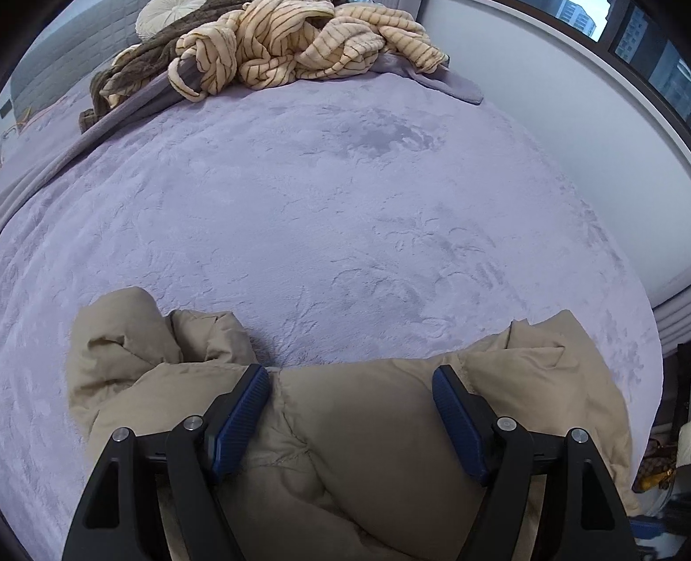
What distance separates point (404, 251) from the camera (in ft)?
0.803

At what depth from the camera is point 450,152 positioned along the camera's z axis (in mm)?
331

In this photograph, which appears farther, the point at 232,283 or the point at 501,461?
the point at 232,283

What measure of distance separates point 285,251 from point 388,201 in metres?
0.119

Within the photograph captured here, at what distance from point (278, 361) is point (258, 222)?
129 millimetres

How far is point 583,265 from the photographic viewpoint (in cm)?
27.6

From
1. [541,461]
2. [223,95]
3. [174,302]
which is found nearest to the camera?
[541,461]

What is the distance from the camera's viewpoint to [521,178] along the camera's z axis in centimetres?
33.6

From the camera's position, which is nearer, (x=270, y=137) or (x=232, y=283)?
(x=232, y=283)

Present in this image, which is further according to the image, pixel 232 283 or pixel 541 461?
pixel 232 283

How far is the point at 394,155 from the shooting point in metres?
0.312

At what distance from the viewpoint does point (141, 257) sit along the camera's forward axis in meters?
0.205

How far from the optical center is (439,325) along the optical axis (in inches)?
8.44

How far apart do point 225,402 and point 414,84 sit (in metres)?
0.607

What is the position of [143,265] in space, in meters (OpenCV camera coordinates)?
(-0.186, -0.017, 0.201)

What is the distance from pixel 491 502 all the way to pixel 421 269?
0.697ft

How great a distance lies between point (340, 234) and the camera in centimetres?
24.6

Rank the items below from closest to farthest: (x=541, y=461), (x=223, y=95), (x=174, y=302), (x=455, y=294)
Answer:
(x=541, y=461)
(x=174, y=302)
(x=455, y=294)
(x=223, y=95)

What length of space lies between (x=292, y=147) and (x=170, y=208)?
159 mm

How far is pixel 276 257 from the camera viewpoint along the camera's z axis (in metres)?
0.228

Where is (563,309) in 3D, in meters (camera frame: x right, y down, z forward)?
(0.248, 0.028, 0.238)

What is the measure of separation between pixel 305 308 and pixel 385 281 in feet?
0.231

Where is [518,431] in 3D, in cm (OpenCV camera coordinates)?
(5.0, 4.3, 5.8)
